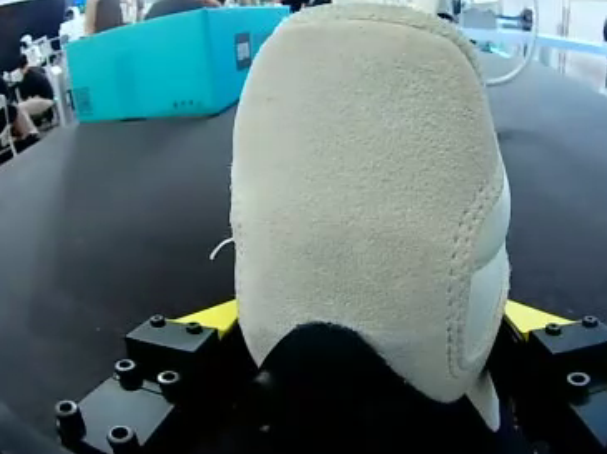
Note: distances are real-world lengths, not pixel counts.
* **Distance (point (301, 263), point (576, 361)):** 62 millimeters
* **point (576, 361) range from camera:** 54 millimeters
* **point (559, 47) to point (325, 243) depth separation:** 1334 millimeters
